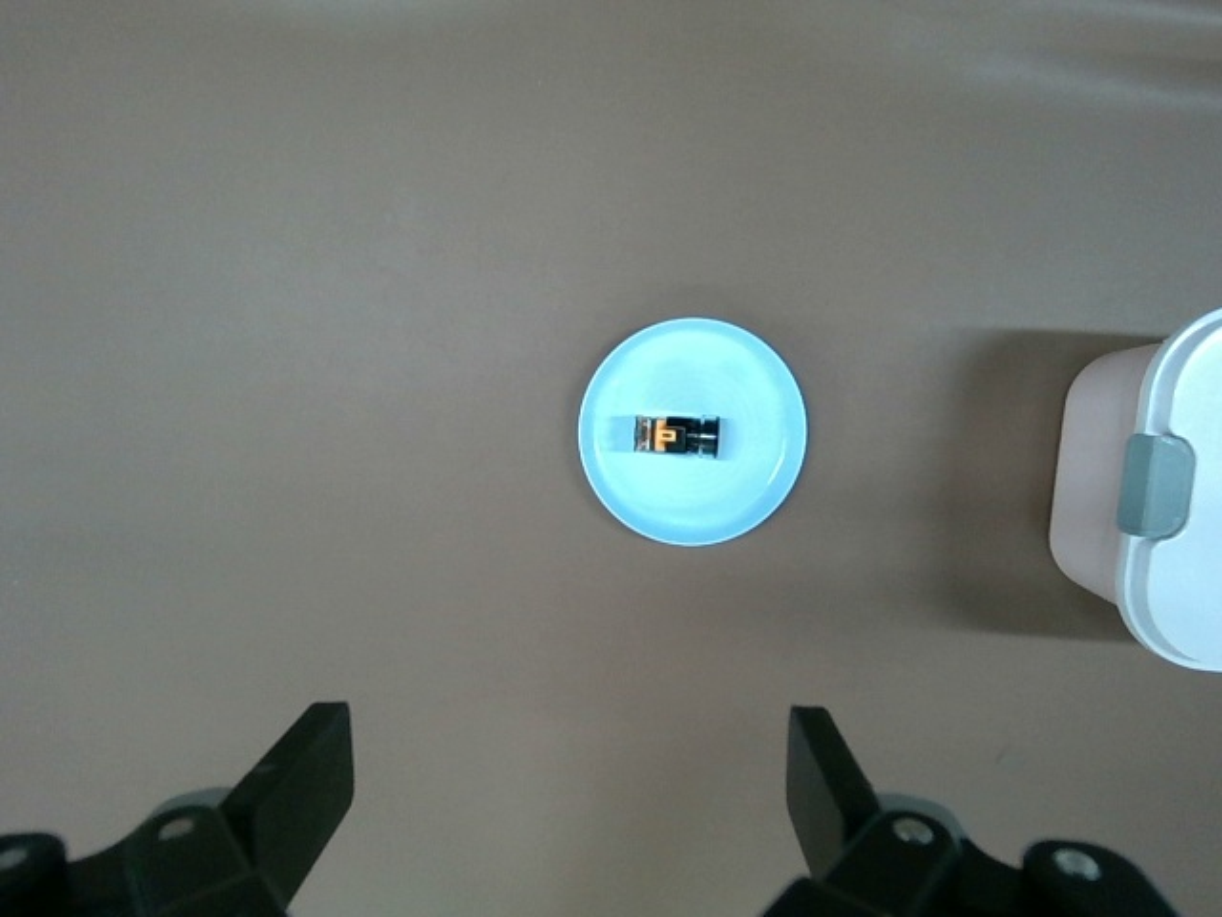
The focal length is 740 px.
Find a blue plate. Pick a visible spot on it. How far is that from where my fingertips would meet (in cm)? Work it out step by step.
Where the fingertips would meet: pixel (570, 746), depth ≈ 16.4 cm
Blue plate: pixel (690, 367), depth ≈ 61.0 cm
Ahead = object depth - fingertip depth = 61.0 - 16.4 = 44.6 cm
Right of the fingertips ≈ 7.0 cm
Down from the fingertips ≈ -14.4 cm
Distance = sqrt(ahead^2 + right^2 + down^2) = sqrt(44.6^2 + 7.0^2 + (-14.4)^2) = 47.4 cm
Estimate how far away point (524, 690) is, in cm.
64.9
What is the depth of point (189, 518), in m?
0.64
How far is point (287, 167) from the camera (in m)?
0.61
